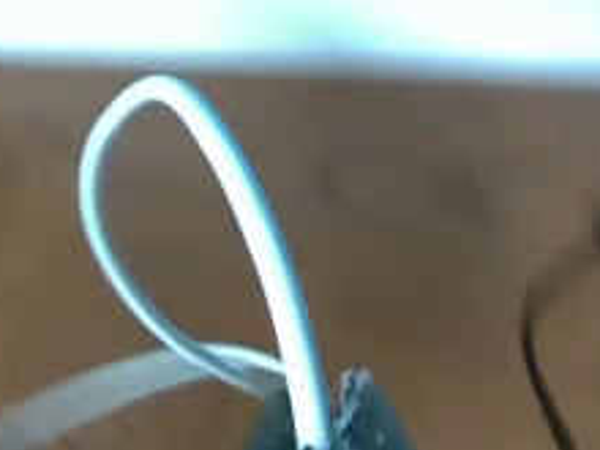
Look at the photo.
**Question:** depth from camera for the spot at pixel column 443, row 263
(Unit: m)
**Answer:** Roughly 0.554 m from the viewpoint.

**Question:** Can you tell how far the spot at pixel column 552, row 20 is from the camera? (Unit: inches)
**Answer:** Roughly 22.9 in from the viewpoint.

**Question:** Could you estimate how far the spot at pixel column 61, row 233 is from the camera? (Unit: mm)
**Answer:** About 714 mm.

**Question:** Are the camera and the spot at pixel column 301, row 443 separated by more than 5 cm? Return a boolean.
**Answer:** true

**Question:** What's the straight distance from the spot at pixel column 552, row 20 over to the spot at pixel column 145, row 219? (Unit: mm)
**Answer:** It's about 331 mm.

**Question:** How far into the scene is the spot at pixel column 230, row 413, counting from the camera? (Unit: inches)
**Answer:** Somewhere near 22.0 in.

